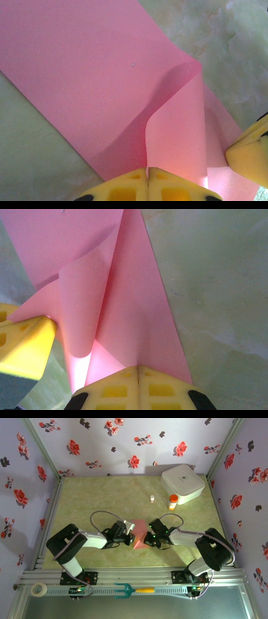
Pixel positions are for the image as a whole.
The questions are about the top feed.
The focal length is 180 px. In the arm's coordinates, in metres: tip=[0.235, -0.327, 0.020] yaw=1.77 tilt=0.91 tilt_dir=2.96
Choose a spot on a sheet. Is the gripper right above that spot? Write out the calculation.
Sheet: at (91, 68)
Where the gripper would land: (142, 166)
Error right in the picture ~ -0.034 m
Error up in the picture ~ 0.053 m
Picture right, in the arm's axes = (cos(yaw), sin(yaw)) = (cos(1.77), sin(1.77)) = (-0.198, 0.980)
Picture up, in the arm's axes = (-sin(yaw), cos(yaw)) = (-0.980, -0.198)
Move = error right * picture right + error up * picture up = -0.034 * (-0.198, 0.980) + 0.053 * (-0.980, -0.198) = (-0.045, -0.044) m
New position = tip + move = (0.235, -0.327) + (-0.045, -0.044) = (0.190, -0.371) m
Distance to move = sqrt((-0.045)**2 + (-0.044)**2) = 0.063 m
Lined up (within 0.02 m)? 0.063 >= 0.02, so no
